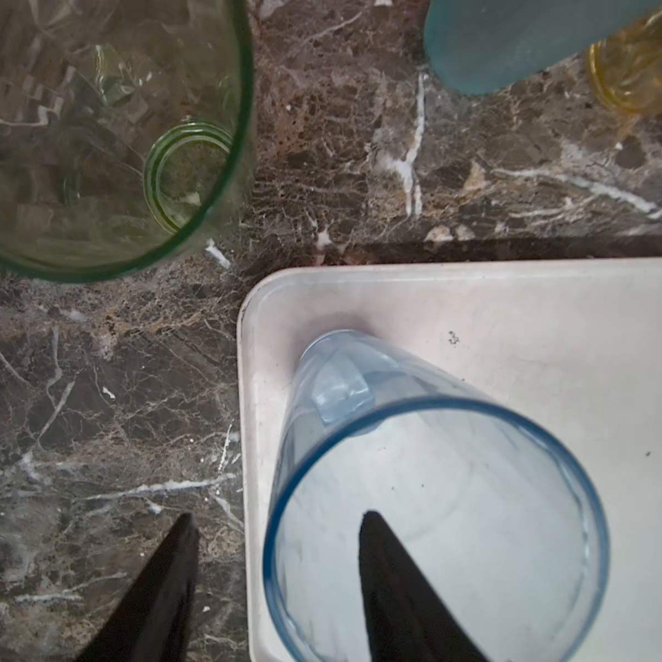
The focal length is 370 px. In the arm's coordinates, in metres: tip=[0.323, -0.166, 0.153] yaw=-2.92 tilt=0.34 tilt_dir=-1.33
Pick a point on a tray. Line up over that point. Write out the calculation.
Tray: pixel (655, 357)
Where the gripper would land: (276, 531)
Offset right in the picture ~ 0.223 m
Offset up in the picture ~ 0.013 m
Picture right, in the arm's axes = (cos(yaw), sin(yaw)) = (cos(-2.92), sin(-2.92)) = (-0.976, -0.220)
Picture up, in the arm's axes = (-sin(yaw), cos(yaw)) = (0.220, -0.976)
Move = offset right * picture right + offset up * picture up = 0.223 * (-0.976, -0.220) + 0.013 * (0.220, -0.976) = (-0.215, -0.062) m
Goal = tip + move = (0.323, -0.166) + (-0.215, -0.062) = (0.108, -0.228) m
Distance to move = sqrt((-0.215)**2 + (-0.062)**2) = 0.224 m
Lined up before the move (within 0.02 m)? 0.224 >= 0.02, so no
